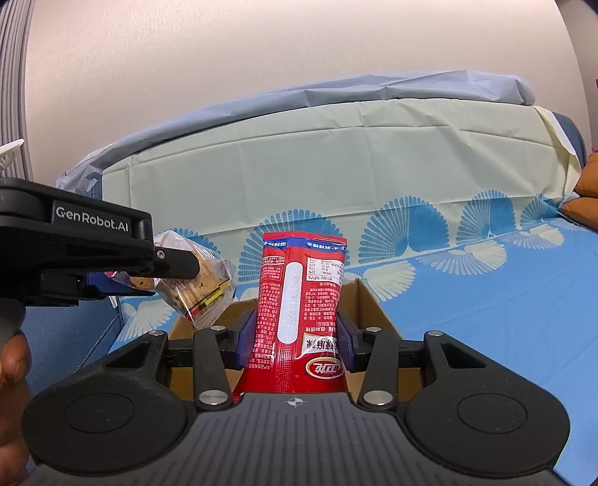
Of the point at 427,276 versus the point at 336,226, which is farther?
the point at 336,226

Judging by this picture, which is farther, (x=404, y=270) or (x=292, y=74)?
(x=292, y=74)

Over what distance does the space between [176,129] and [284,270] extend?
25.88 inches

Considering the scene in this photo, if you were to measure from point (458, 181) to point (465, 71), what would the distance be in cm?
45.5

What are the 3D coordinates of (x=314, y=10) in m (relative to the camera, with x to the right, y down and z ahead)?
(0.064, -0.790, 0.668)

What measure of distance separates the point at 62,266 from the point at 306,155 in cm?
62.7

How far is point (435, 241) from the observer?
69.6cm

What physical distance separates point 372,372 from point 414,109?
0.788 metres

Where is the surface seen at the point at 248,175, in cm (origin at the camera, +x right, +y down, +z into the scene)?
(-11.4, -17.9, 65.5)

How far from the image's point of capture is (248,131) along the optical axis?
64.7 cm

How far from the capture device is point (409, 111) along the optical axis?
657mm

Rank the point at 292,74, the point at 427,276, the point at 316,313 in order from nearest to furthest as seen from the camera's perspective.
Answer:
the point at 316,313, the point at 427,276, the point at 292,74

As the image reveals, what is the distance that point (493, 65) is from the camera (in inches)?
28.45

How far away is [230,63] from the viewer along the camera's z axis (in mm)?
707

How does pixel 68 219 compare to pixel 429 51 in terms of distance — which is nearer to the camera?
pixel 68 219

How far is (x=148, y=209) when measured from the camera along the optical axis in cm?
64.6

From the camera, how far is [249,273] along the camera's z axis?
67.7 cm

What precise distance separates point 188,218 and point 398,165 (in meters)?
0.548

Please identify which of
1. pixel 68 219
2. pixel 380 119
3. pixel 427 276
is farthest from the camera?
pixel 380 119

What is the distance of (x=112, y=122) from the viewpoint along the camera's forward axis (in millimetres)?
719

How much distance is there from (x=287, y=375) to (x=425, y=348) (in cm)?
6.4

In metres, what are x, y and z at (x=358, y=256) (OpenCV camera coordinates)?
(0.160, 0.016, 0.695)

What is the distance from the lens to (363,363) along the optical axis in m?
0.089
